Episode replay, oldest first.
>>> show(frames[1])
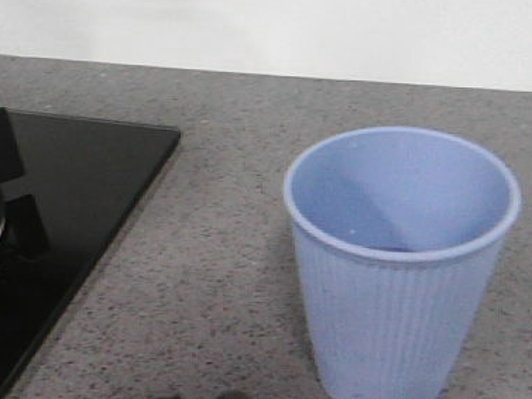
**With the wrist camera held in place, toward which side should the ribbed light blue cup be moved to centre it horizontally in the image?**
left

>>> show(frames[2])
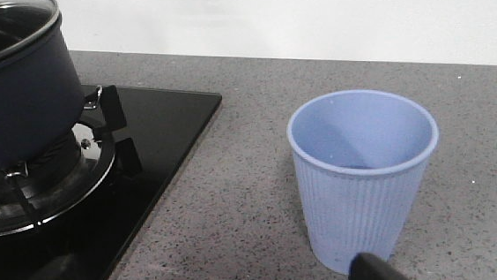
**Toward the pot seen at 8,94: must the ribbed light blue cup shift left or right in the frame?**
left

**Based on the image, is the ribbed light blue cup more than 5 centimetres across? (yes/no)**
yes

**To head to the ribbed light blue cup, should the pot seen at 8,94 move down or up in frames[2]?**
down

